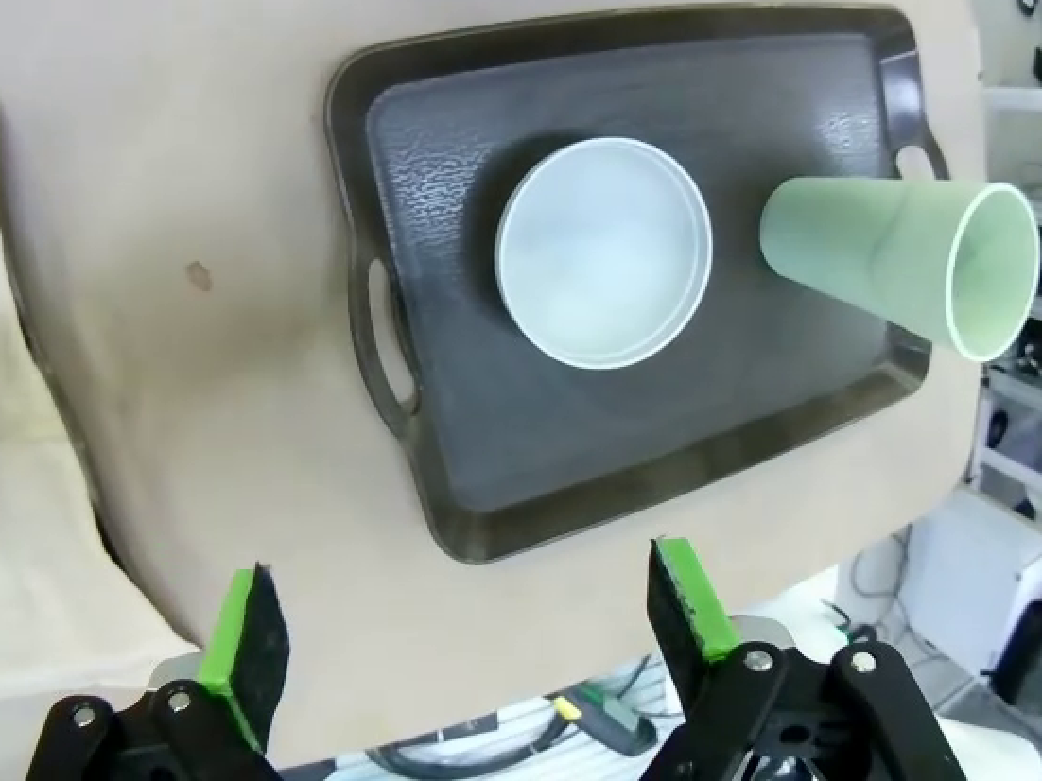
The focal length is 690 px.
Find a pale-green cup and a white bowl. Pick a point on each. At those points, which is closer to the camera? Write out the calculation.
Pale-green cup: pixel (903, 261), depth ≈ 29.3 cm
White bowl: pixel (602, 254), depth ≈ 37.5 cm
Comparison: 29.3 < 37.5
Closer to the camera: pale-green cup
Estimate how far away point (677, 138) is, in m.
0.381
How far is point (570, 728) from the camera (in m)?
0.688
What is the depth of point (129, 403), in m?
0.329
